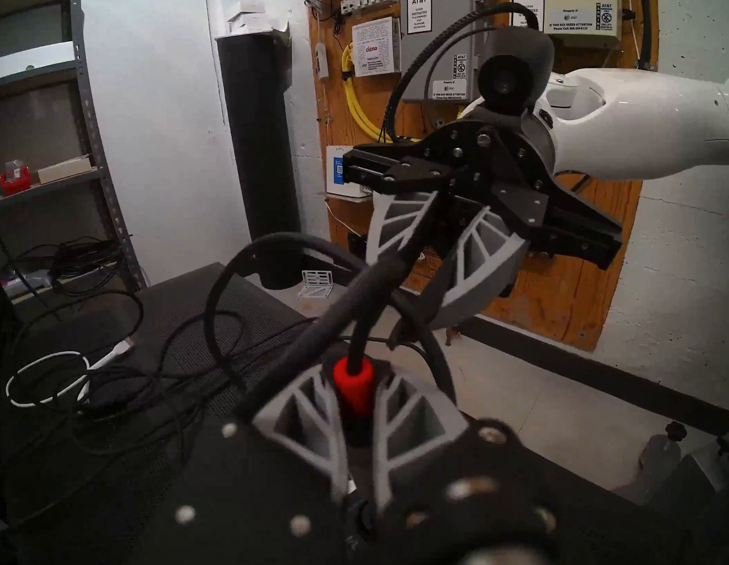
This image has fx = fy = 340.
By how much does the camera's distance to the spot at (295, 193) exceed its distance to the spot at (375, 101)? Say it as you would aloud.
Fifty-four centimetres

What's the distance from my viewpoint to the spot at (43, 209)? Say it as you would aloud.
One hundred eleven centimetres

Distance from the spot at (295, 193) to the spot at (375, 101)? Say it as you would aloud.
Seventy centimetres

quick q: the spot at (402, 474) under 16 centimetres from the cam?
Yep

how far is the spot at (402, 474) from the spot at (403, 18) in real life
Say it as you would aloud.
One hundred ten centimetres

